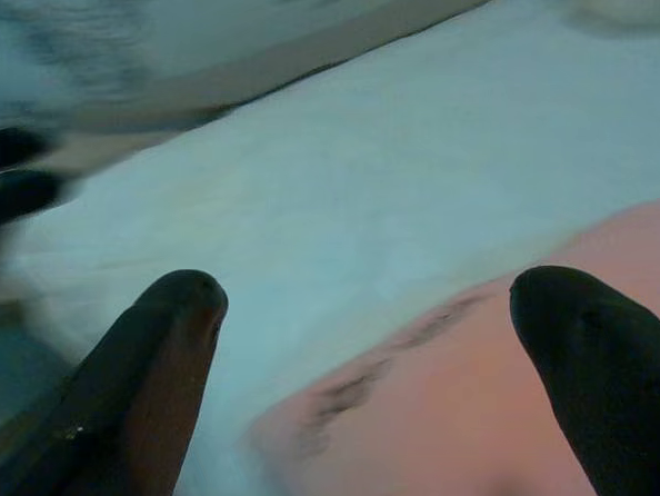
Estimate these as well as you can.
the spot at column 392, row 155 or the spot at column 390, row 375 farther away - The spot at column 392, row 155
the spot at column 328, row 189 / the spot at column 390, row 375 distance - 13.5 inches
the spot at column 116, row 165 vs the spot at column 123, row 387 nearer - The spot at column 123, row 387
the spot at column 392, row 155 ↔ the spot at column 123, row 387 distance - 21.4 inches
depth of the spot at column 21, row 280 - 19.5 inches
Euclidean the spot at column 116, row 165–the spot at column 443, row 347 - 20.9 inches
